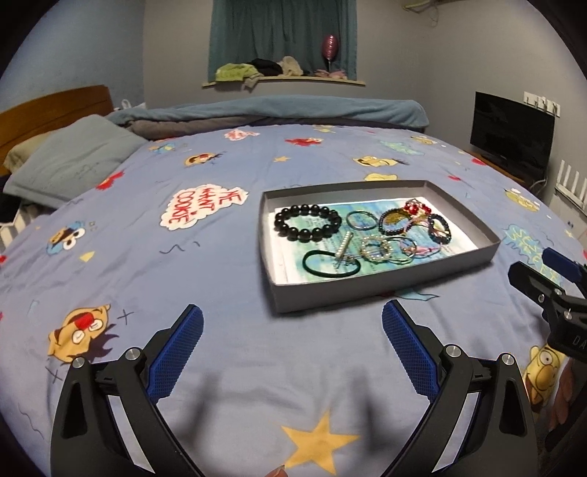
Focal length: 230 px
Q1. Is it the spot at pixel (327,327) or the spot at pixel (159,340) that's closer to the camera?
A) the spot at pixel (159,340)
B) the spot at pixel (327,327)
A1. A)

Q2. I'd like the distance from the camera to the spot at pixel (103,185).
A) 455 mm
B) 119 mm
C) 232 mm
D) 891 mm
A2. A)

Q3. Is the spot at pixel (161,237) nearer the camera than the spot at pixel (359,79) is?
A) Yes
B) No
A3. A)

Q4. If you measured straight from the spot at pixel (184,183) to the spot at pixel (159,340) with a ruler, what would you get?
A) 449 mm
B) 281 mm
A4. A)

Q5. What's the distance to the spot at pixel (454,130) from the camera position?
A) 1433 mm
B) 688 mm
A5. A)

Q6. How far is the spot at pixel (327,327) to the spot at pixel (103,185)?
A) 336 mm
B) 670 mm
A6. B)

